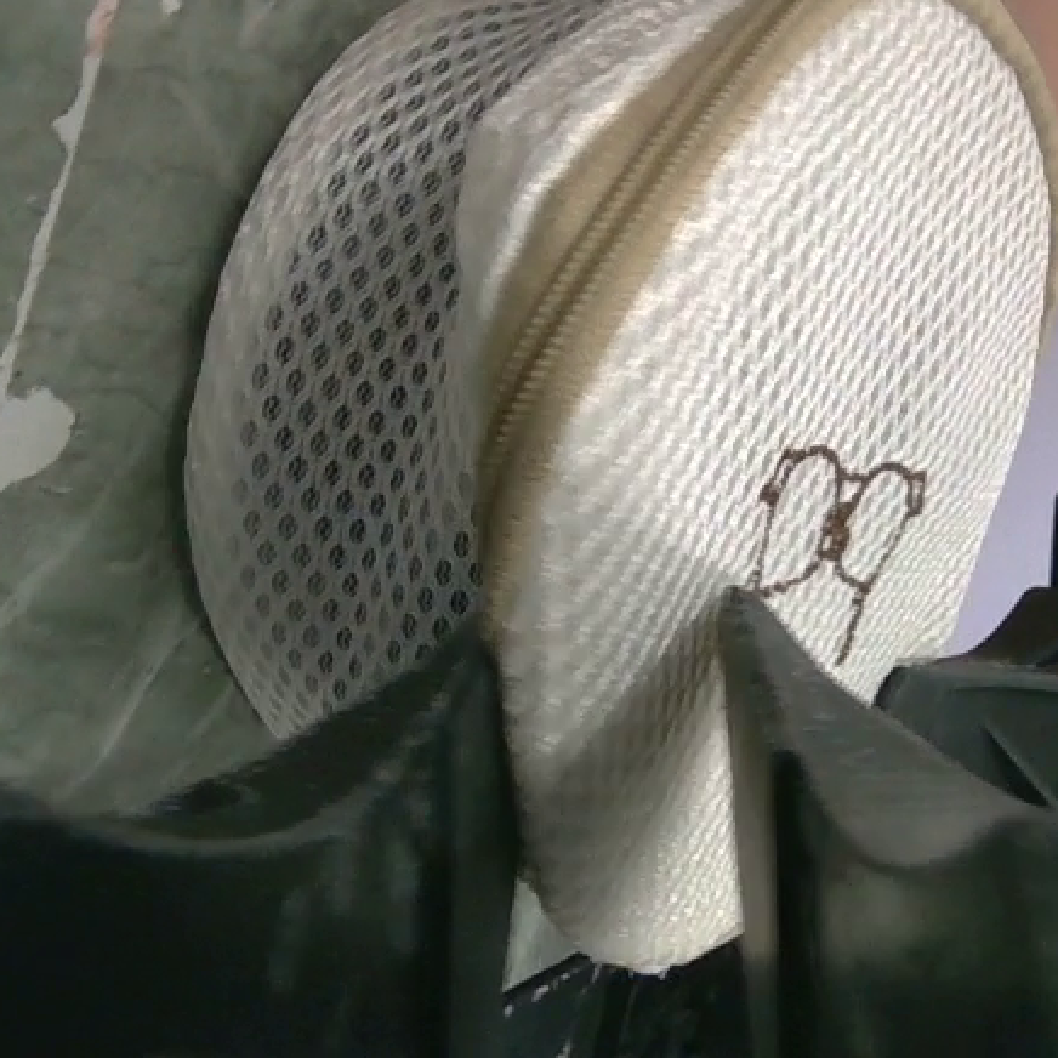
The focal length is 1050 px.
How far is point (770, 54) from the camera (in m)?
0.121
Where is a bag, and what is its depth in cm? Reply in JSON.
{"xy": [644, 268], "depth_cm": 11.2}
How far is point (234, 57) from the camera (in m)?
0.160
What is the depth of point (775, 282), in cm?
12.9
